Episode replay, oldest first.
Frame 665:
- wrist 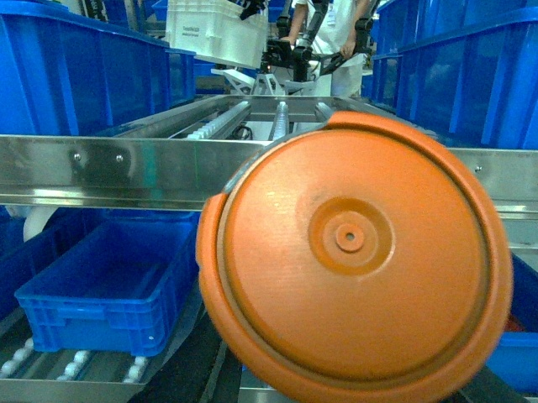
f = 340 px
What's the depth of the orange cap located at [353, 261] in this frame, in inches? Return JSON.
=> {"value_in": 2.7}
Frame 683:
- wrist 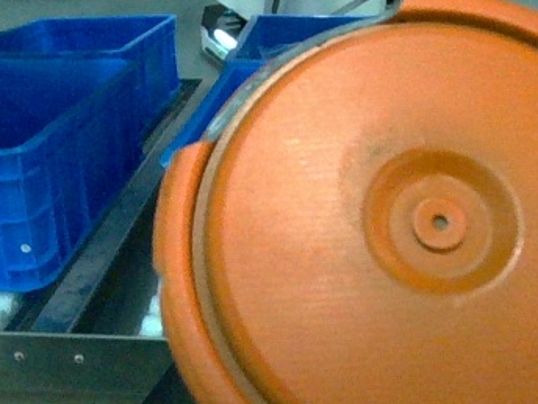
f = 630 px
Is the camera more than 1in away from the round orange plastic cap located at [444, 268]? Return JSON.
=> {"value": true}
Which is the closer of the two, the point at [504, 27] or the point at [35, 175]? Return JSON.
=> {"value": "point at [504, 27]"}
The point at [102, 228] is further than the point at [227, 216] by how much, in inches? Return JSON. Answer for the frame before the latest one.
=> {"value_in": 39.6}
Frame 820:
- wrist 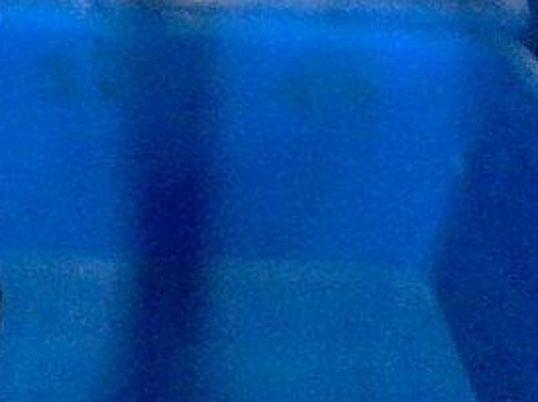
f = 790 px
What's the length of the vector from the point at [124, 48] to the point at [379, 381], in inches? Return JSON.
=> {"value_in": 8.6}
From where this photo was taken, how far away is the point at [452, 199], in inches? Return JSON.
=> {"value_in": 17.7}
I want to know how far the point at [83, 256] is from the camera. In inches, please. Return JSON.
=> {"value_in": 18.1}
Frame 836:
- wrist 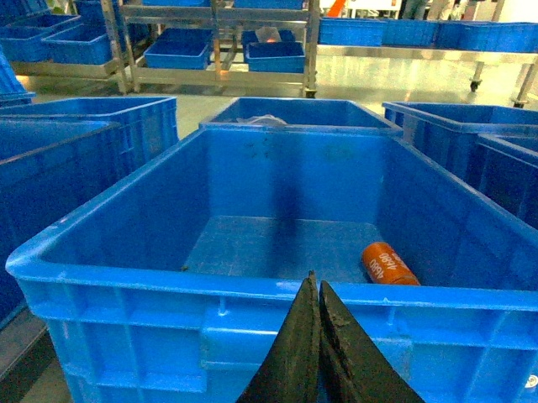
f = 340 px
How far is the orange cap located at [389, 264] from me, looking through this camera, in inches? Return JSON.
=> {"value_in": 16.0}
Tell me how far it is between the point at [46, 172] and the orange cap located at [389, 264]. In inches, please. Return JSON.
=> {"value_in": 16.9}
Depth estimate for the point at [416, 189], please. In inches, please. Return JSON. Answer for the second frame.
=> {"value_in": 2.8}
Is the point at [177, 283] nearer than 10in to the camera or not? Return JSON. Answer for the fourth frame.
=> {"value": true}
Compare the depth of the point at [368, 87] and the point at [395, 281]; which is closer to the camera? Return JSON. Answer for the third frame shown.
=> {"value": "point at [368, 87]"}
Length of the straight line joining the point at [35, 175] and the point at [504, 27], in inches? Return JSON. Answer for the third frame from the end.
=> {"value_in": 25.3}
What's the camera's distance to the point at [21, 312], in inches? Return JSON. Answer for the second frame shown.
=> {"value_in": 28.0}
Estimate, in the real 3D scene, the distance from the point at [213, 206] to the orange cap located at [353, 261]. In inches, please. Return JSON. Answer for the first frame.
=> {"value_in": 1.2}
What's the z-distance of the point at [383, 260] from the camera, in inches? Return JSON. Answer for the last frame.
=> {"value_in": 16.4}
